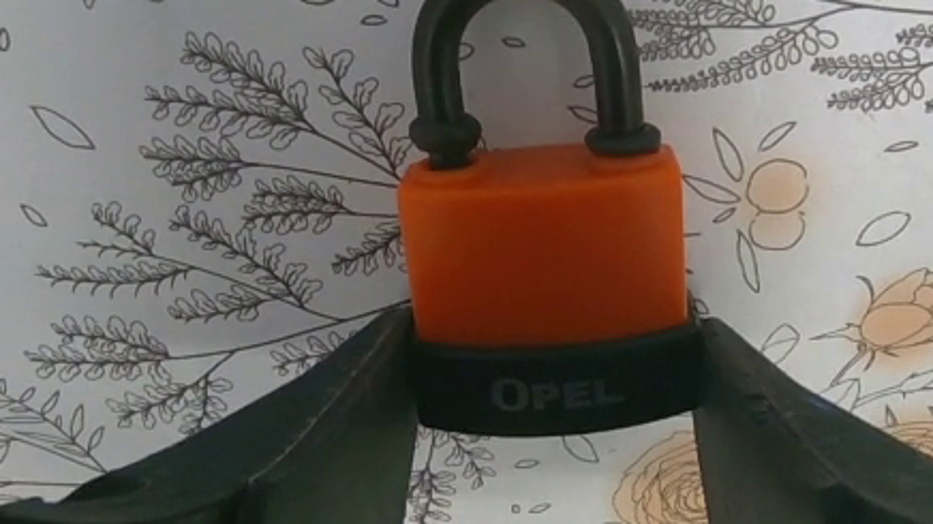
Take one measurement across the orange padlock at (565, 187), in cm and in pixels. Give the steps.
Actual size ≈ 4.0 cm
Edge pixels: (401, 202), (678, 177)
Apparent size = √((678 − 401)² + (202 − 177)²) = 278 px
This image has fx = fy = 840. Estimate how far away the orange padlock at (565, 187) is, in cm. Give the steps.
Distance = focal length × actual size / apparent size = 840 × 4.0 / 278 = 12.1 cm
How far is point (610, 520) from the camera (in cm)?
17.6
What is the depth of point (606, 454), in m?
0.167
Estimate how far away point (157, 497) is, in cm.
7.0
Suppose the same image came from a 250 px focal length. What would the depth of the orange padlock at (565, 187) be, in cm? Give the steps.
Distance = focal length × actual size / apparent size = 250 × 4.0 / 278 = 3.6 cm
